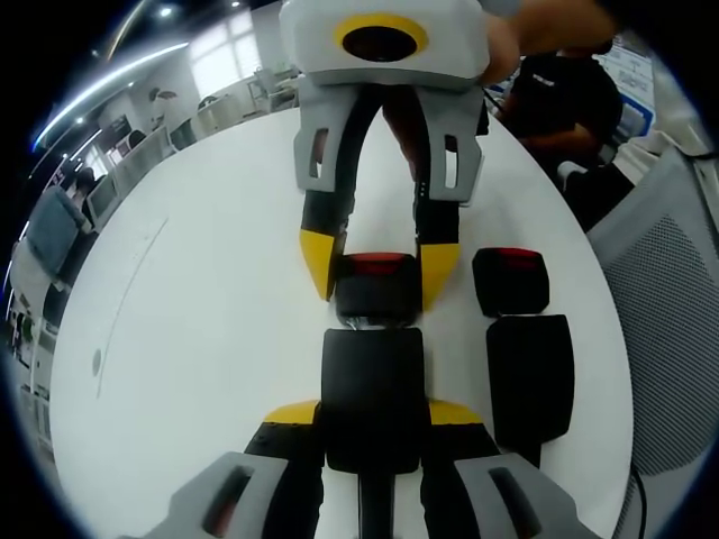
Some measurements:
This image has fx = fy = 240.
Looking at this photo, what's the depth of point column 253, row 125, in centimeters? around 44.7 centimeters
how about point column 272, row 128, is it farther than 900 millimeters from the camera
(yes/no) no
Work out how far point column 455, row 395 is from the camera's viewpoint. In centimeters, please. around 12.1 centimeters
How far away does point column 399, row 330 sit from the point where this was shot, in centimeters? around 10.9 centimeters
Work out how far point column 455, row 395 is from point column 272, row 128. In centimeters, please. around 54.2 centimeters
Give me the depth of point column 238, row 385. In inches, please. around 5.1 inches
